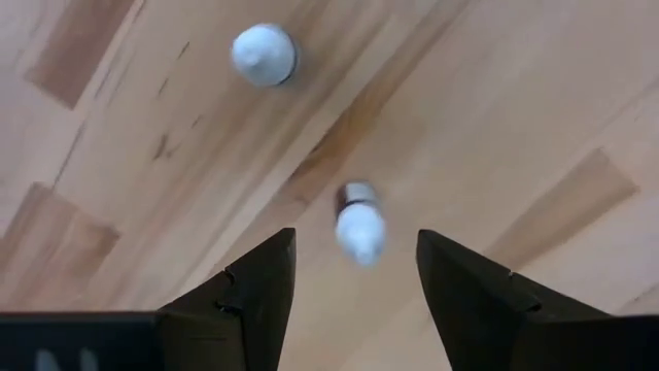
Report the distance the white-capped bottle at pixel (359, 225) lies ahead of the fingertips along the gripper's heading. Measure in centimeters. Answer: roughly 1.2 cm
